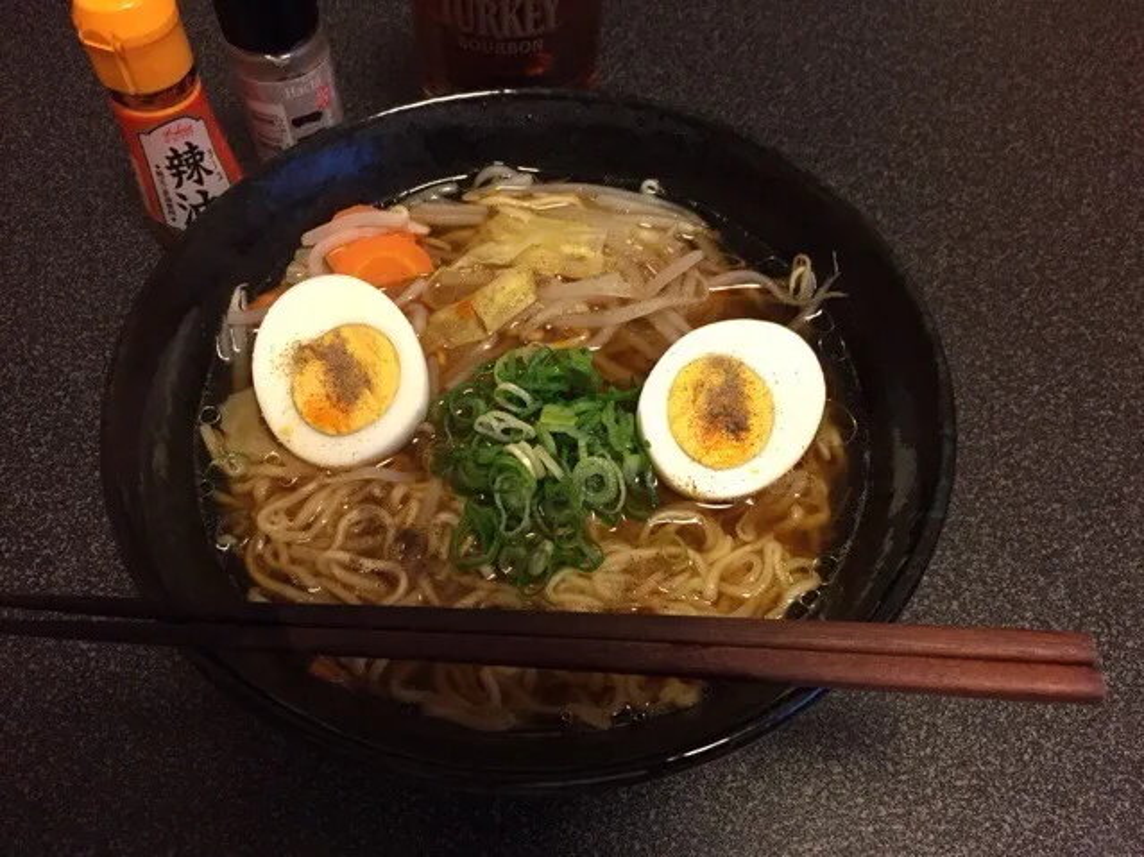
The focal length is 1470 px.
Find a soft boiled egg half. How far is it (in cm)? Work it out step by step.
Pixel: (339, 373)
Edge pixels: (307, 280), (371, 462)
Apparent size = sqrt((371 - 307)**2 + (462 - 280)**2) = 193 px
Real size ~ 5.1 cm
Distance = focal length * real size / apparent size = 1470 * 5.1 / 193 = 38.8 cm
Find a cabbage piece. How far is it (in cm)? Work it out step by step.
Pixel: (537, 246)
Edge pixels: (457, 260), (602, 249)
Apparent size = sqrt((602 - 457)**2 + (260 - 249)**2) = 145 px
Real size ~ 4.1 cm
Distance = focal length * real size / apparent size = 1470 * 4.1 / 145 = 41.6 cm
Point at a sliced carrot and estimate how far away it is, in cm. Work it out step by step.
Pixel: (382, 260)
Edge pixels: (326, 258), (432, 260)
Apparent size = sqrt((432 - 326)**2 + (260 - 258)**2) = 106 px
Real size ~ 3.0 cm
Distance = focal length * real size / apparent size = 1470 * 3.0 / 106 = 41.6 cm
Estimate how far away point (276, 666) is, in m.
0.340
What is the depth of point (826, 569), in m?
0.378
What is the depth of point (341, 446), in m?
0.385
